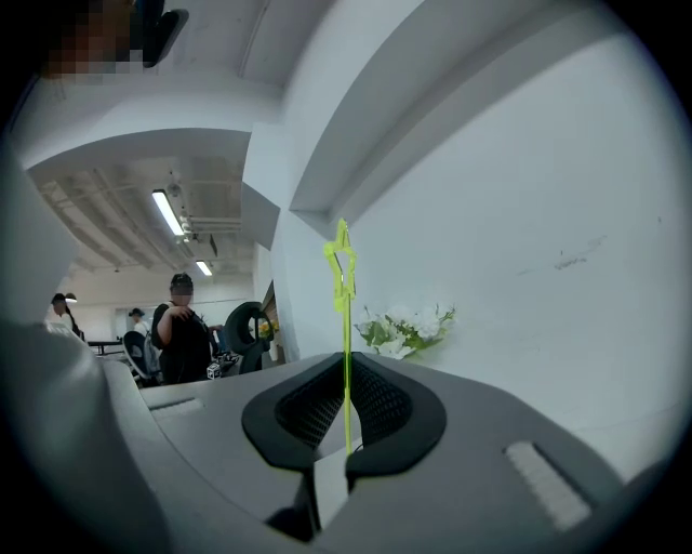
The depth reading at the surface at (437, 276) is 29.4cm.
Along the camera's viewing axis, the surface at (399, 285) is 37.5cm out.
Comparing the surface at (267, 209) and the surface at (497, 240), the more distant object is the surface at (267, 209).
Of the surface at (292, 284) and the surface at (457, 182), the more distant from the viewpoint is the surface at (292, 284).
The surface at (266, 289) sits 176.3cm from the camera.
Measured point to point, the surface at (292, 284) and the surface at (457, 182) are 50.8cm apart.
